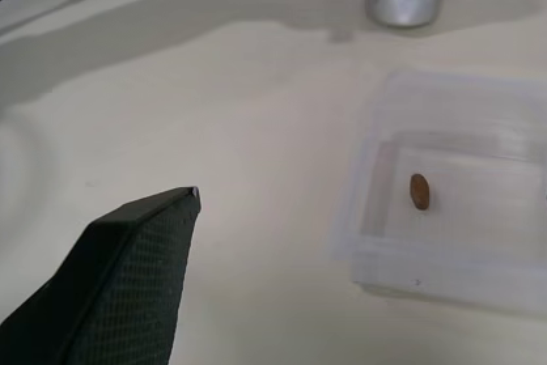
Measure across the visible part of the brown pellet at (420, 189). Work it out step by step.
Actual size ≈ 1.9 cm
Endpoints: (420, 174), (420, 209)
Size in pixels = 209 - 174 = 35 px
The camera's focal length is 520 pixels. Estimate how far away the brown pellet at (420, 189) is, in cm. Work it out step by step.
Depth = focal length × actual size / size in pixels = 520 × 1.9 / 35 = 28.2 cm
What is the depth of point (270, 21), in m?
0.397
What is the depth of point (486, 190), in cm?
28.6
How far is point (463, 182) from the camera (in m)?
0.290
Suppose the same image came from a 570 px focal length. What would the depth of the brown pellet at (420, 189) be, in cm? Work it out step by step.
Depth = focal length × actual size / size in pixels = 570 × 1.9 / 35 = 30.9 cm
